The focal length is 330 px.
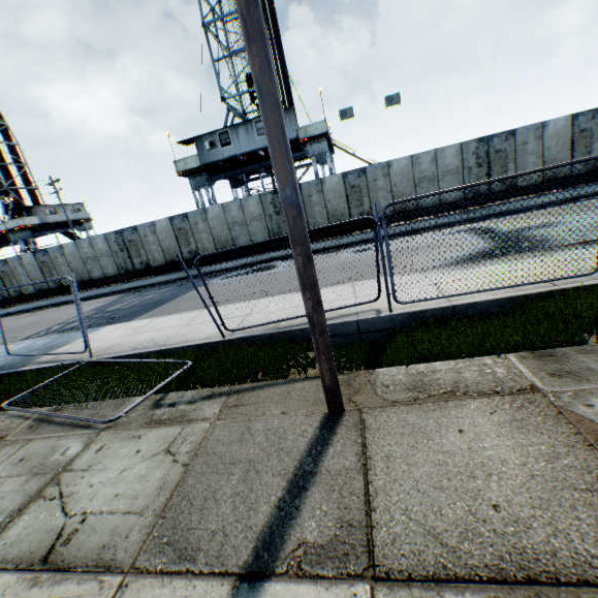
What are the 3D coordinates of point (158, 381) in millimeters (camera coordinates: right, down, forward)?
(-2708, 1594, 6208)

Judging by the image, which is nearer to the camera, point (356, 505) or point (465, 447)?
point (356, 505)

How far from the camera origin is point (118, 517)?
327cm

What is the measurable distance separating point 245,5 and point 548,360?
201 inches

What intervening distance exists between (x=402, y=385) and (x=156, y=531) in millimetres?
3248

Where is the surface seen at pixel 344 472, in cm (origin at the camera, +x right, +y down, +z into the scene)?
(45, 173, 325)

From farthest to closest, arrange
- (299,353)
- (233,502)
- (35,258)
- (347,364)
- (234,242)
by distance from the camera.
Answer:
(35,258) > (234,242) > (299,353) > (347,364) > (233,502)

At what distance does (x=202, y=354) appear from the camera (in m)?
6.97

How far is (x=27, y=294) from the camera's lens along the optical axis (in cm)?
2412

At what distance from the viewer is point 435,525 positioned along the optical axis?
102 inches

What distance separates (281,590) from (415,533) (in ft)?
3.61

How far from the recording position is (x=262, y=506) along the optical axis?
10.0 feet

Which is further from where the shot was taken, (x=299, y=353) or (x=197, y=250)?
(x=197, y=250)

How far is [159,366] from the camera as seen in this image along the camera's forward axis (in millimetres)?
6918

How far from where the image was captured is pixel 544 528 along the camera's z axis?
7.94 ft

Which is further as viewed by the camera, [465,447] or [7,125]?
[7,125]

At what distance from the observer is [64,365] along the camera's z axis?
8257 millimetres

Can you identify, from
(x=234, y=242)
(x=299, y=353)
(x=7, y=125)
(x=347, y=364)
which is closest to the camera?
(x=347, y=364)

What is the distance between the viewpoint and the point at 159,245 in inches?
847

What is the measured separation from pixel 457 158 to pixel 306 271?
17838 millimetres

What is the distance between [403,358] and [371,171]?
1567 cm

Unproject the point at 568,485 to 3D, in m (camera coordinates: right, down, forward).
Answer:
(2.16, 1.50, 2.69)

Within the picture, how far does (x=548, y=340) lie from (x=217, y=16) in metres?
33.9
